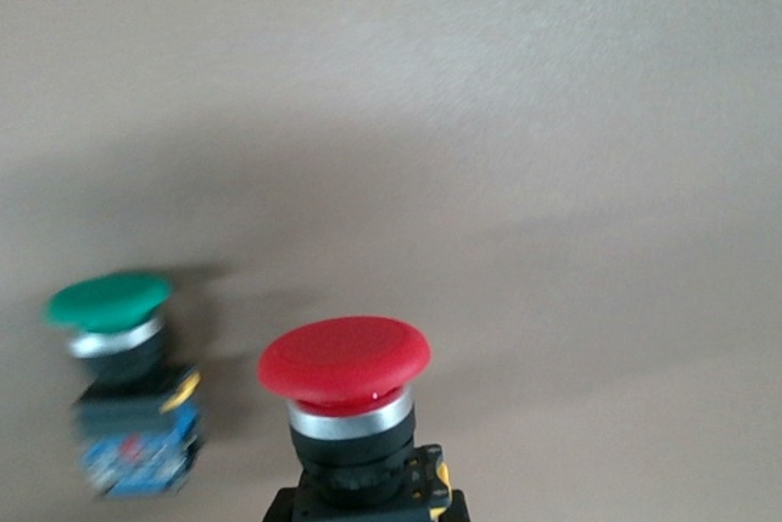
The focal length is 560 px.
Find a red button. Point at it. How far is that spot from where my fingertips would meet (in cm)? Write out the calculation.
Where the fingertips would meet: at (370, 516), depth ≈ 16.4 cm
Red button: at (344, 365), depth ≈ 12.3 cm
Forward = object depth − fingertip depth = 12.3 − 16.4 = -4.1 cm
Right of the fingertips ≈ -0.3 cm
Down from the fingertips ≈ -4.8 cm
Total distance = √(forward² + right² + down²) = √((-4.1)² + (-0.3)² + (-4.8)²) = 6.3 cm
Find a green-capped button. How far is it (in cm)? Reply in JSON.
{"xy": [114, 304], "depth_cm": 19.2}
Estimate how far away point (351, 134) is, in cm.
20.0
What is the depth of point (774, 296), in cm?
23.2
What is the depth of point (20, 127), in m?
0.191
